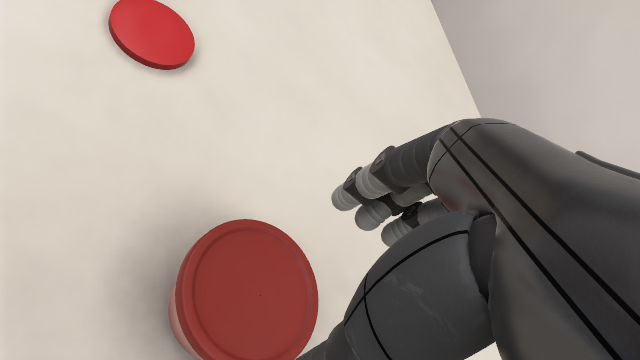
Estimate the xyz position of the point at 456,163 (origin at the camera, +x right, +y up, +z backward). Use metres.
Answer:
(0.031, 0.004, -0.096)

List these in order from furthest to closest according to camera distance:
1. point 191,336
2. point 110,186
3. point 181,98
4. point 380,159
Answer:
point 181,98, point 110,186, point 191,336, point 380,159

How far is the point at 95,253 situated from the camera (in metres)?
0.226

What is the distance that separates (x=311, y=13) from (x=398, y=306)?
42.3 centimetres

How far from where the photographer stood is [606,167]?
0.076 meters

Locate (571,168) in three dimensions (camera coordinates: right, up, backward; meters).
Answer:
(0.044, 0.002, -0.072)

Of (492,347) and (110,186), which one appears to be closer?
(110,186)

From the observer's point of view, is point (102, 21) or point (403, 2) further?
point (403, 2)

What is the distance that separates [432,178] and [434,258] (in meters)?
0.032

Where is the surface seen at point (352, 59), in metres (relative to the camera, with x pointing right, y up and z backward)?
(0.036, 0.133, -0.459)

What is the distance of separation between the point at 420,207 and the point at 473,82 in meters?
0.675

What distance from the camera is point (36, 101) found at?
9.47 inches

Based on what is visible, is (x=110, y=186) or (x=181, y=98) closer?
(x=110, y=186)

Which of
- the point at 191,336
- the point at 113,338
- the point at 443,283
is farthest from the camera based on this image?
the point at 113,338

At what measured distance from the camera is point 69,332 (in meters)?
0.205

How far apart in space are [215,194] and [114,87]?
0.096 meters

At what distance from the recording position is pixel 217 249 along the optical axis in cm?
21.6

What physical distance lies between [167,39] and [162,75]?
2.8 cm

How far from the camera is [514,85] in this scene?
715 millimetres

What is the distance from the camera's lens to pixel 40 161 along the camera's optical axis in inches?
9.01

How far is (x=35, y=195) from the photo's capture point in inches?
8.68

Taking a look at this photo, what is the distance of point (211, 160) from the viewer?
29.5 cm

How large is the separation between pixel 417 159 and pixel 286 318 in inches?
5.27
